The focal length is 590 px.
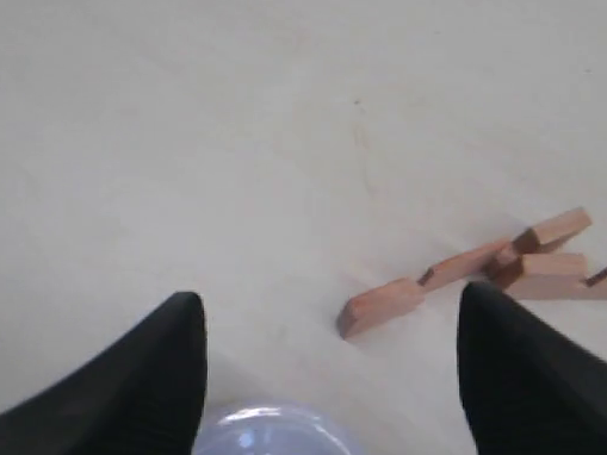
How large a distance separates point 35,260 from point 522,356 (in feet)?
0.482

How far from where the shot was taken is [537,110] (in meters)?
0.221

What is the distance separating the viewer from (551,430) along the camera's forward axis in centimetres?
7.9

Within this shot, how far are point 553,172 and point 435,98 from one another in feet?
0.164

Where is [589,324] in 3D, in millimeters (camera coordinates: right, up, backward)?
(89, -30, -186)

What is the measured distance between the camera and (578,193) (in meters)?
0.206

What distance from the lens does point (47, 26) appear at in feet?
0.726

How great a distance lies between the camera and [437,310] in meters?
0.184

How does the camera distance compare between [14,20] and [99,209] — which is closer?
[99,209]

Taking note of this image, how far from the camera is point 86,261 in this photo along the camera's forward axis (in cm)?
18.2

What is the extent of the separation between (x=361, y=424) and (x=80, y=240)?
3.98 inches

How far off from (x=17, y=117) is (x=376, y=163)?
0.410 ft

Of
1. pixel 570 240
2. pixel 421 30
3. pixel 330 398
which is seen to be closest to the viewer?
pixel 330 398

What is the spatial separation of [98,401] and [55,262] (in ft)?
0.380

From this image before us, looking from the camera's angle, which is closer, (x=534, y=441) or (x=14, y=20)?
(x=534, y=441)

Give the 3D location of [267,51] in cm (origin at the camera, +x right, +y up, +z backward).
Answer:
(-1.4, 6.8, -22.4)

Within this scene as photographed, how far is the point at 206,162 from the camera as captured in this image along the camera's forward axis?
7.90 inches

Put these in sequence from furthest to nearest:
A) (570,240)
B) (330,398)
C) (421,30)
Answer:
(421,30)
(570,240)
(330,398)

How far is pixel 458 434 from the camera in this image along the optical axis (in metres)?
0.170

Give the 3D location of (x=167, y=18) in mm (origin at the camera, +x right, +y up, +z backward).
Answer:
(-53, 82, -227)

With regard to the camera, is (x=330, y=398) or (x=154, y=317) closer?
(x=154, y=317)

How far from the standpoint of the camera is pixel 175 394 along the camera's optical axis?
0.333 ft

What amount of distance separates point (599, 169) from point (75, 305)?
18.2 centimetres
